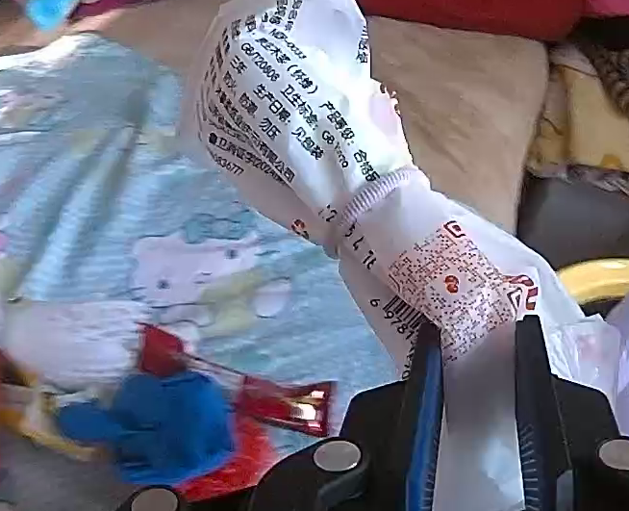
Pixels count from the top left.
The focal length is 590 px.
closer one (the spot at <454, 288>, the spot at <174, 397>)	the spot at <454, 288>
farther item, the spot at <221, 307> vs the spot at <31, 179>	the spot at <31, 179>
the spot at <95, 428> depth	23.9 cm
